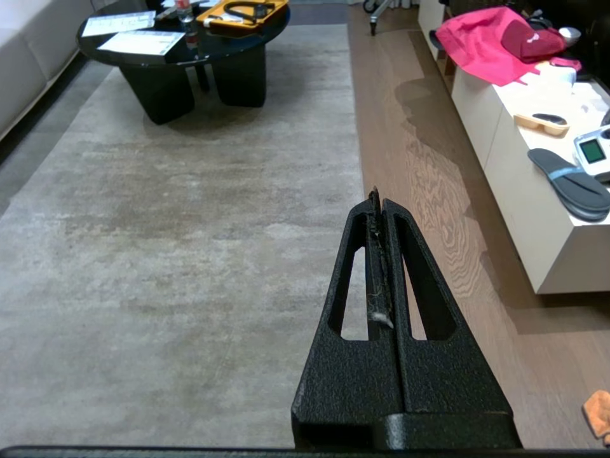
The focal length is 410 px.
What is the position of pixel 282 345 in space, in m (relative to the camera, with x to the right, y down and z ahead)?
(-0.067, 0.349, 1.228)

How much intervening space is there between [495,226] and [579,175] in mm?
511

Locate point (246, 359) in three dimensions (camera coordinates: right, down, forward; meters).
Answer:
(-0.169, 0.383, 1.210)

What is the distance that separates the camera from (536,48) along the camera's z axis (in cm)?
149.3

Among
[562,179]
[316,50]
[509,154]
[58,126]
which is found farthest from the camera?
[316,50]

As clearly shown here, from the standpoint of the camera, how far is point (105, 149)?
200.0 centimetres

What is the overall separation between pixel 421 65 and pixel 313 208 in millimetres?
1363

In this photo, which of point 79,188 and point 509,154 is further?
point 79,188

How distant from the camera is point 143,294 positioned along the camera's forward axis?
4.608 ft

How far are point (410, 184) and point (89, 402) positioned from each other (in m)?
1.332

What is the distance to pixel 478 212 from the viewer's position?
1540mm

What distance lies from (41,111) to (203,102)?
0.848 meters

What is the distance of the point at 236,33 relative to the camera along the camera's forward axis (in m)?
1.796

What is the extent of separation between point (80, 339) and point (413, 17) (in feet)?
9.478

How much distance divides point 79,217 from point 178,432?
3.286ft

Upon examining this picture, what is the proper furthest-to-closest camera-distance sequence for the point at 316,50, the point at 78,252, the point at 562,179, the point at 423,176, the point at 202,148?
the point at 316,50 > the point at 202,148 > the point at 423,176 > the point at 78,252 > the point at 562,179

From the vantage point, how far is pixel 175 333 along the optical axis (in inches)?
50.83

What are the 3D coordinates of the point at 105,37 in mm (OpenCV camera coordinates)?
(-840, -809, 1812)

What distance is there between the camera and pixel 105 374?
4.000 feet

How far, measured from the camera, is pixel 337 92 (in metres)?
2.234

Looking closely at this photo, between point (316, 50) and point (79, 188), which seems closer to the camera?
point (79, 188)

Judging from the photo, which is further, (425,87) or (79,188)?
(425,87)

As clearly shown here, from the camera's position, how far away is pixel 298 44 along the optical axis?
2694 mm
